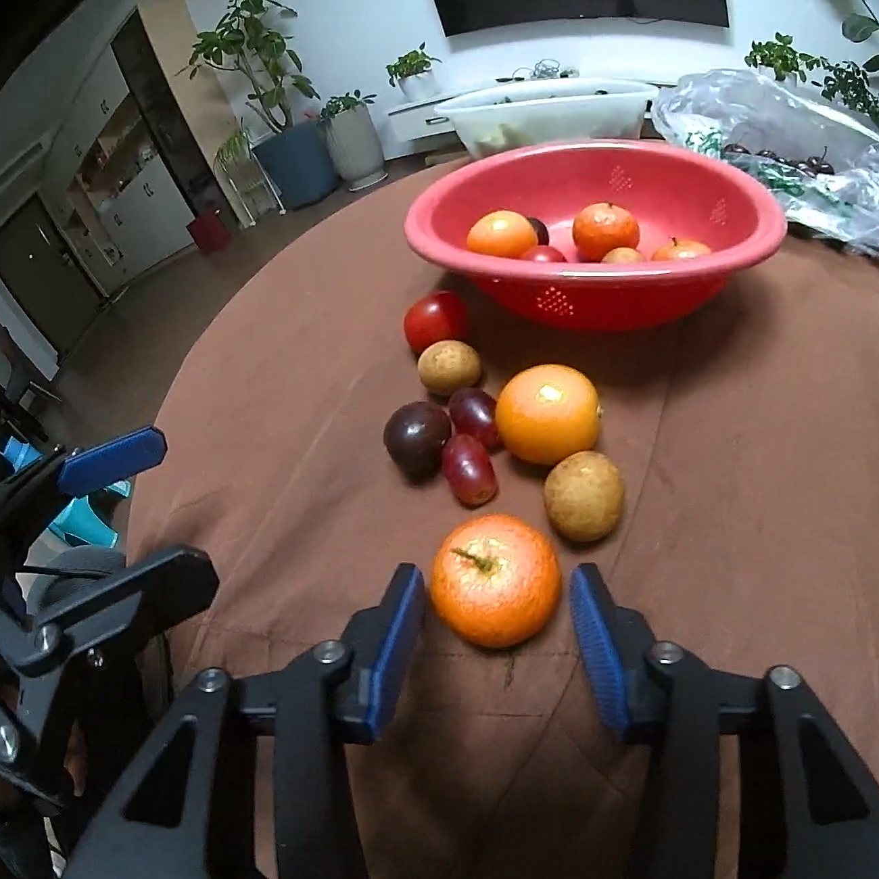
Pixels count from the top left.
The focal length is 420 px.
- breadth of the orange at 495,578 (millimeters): 37
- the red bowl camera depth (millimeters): 199
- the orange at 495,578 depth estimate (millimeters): 107
